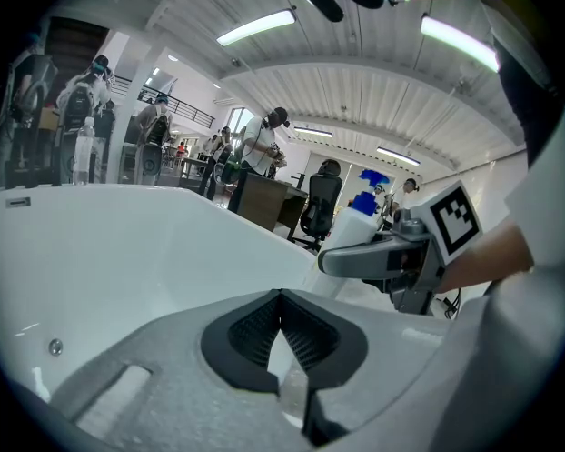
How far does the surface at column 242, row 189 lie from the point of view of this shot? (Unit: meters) 1.45 m.
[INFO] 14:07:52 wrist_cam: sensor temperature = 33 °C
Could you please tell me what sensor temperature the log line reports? The log line reports a sensor temperature of 33 °C.
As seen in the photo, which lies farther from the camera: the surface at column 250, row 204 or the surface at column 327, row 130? The surface at column 327, row 130.
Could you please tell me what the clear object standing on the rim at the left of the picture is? It is a clear plastic bottle.
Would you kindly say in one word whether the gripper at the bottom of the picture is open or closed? Closed
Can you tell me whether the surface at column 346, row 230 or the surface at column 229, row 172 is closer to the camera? The surface at column 346, row 230.
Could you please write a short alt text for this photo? A wide-angle view from a gripper beside a white tub, with people and furniture in a large bright room behind it.
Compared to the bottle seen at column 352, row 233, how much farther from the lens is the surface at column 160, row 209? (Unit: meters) 0.32 m.
